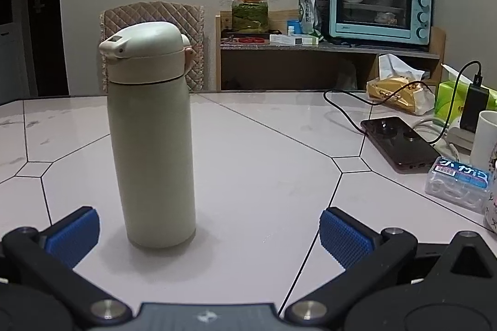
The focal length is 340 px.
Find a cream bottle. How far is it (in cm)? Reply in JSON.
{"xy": [155, 141], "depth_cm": 25.6}
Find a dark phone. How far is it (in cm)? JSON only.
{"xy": [397, 148], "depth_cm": 43.4}
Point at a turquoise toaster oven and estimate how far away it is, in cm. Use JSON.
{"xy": [375, 5], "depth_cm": 114.5}
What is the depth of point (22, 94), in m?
2.964
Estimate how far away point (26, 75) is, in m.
2.979
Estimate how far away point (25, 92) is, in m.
3.018
